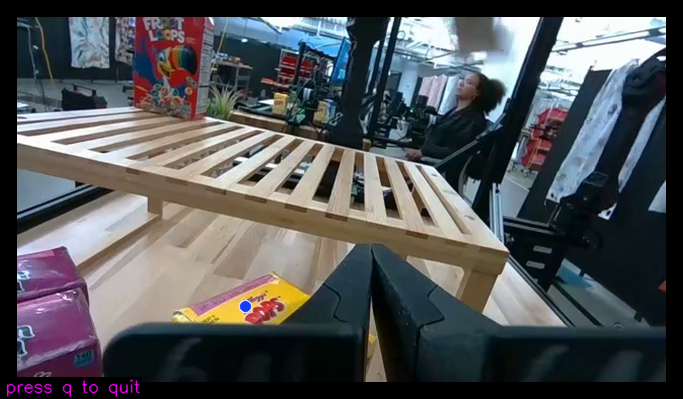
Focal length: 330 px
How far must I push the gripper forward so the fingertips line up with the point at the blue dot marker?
6 centimetres in the pointing direction.
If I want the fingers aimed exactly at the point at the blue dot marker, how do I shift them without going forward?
Approximately 7 centimetres to the left and 6 centimetres down.
